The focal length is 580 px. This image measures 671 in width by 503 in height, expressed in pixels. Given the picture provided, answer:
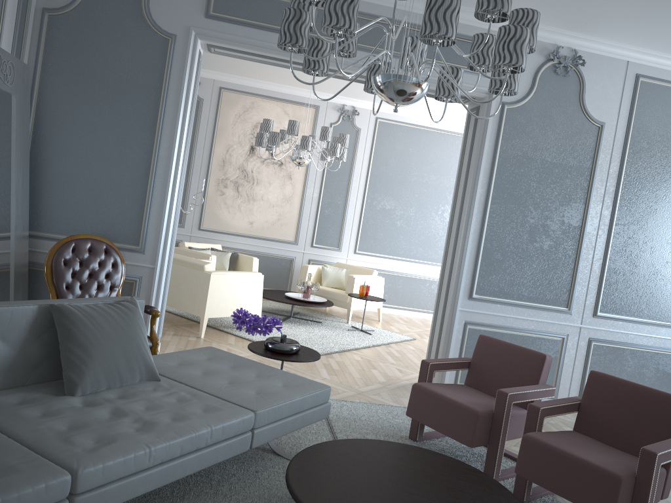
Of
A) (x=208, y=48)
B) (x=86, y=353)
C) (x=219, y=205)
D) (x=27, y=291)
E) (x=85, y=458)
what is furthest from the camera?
(x=219, y=205)

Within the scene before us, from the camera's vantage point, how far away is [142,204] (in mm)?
3811

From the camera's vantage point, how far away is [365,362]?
4942mm

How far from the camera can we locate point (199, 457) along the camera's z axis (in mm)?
2030

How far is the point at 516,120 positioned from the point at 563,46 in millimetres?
642

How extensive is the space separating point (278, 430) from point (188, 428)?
52cm

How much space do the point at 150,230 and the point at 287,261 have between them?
387cm

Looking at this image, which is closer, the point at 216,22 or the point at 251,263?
the point at 216,22

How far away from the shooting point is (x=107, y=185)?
3770 mm

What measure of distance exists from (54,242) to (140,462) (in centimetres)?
239

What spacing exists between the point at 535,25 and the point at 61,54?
292 centimetres

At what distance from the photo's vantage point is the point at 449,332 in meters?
4.22

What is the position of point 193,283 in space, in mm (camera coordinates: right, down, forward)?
(-1222, 367, 5004)

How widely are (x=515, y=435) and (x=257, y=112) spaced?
18.1 feet

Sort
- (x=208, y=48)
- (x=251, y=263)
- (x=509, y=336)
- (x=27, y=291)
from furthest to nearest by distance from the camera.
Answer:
(x=251, y=263) > (x=509, y=336) > (x=208, y=48) > (x=27, y=291)

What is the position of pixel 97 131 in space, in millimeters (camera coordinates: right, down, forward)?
(-1529, -705, 3741)

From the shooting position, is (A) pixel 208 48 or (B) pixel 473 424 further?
(A) pixel 208 48

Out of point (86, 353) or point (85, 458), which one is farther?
point (86, 353)

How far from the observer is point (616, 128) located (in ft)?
14.2

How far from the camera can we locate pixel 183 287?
5.08 meters

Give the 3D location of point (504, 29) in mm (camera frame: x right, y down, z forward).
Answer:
(589, -736, 2021)

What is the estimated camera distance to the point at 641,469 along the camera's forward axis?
2297mm

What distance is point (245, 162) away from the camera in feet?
24.5
